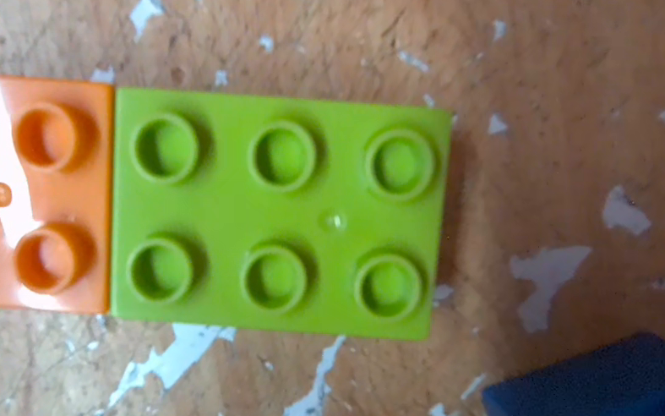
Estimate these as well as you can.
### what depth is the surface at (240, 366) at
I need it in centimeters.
Around 10.2 centimeters.

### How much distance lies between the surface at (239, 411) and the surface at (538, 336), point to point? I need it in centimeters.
Around 5.6 centimeters.

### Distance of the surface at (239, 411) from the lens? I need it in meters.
Around 0.102 meters.

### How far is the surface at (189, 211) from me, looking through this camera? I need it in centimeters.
Around 8.3 centimeters.

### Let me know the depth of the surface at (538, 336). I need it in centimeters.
Around 10.8 centimeters.

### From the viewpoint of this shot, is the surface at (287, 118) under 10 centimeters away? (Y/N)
Y.

